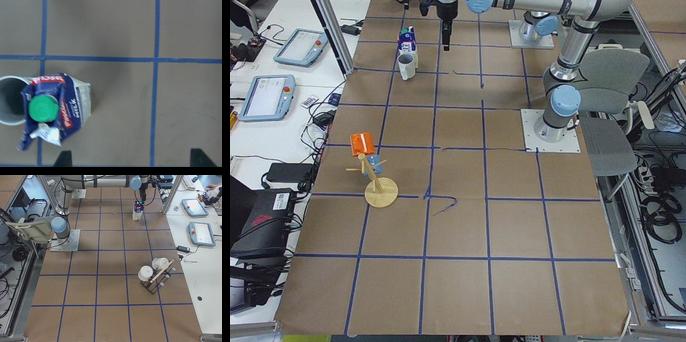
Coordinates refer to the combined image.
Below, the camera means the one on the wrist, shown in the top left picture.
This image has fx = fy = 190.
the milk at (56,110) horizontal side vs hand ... left
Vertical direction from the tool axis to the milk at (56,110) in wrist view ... up
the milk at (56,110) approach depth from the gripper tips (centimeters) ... 7
